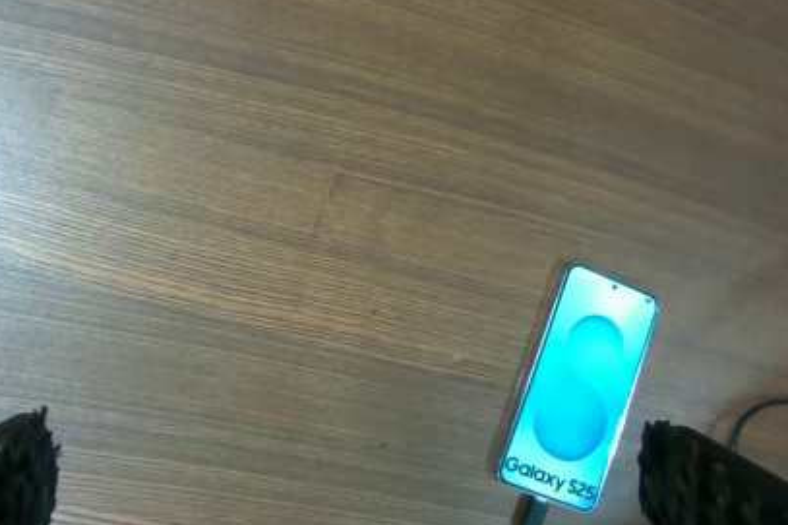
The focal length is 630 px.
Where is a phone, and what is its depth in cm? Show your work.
Position in the image: (556, 460)
Edges: (542, 496), (616, 281)
Size in pixels = sqrt((616 - 542)^2 + (496 - 281)^2) = 227 px
Real size ≈ 14.4 cm
Distance = focal length * real size / size in pixels = 630 * 14.4 / 227 = 40.0 cm
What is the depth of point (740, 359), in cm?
43.4
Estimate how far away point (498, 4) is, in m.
0.419
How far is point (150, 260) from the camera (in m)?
0.361
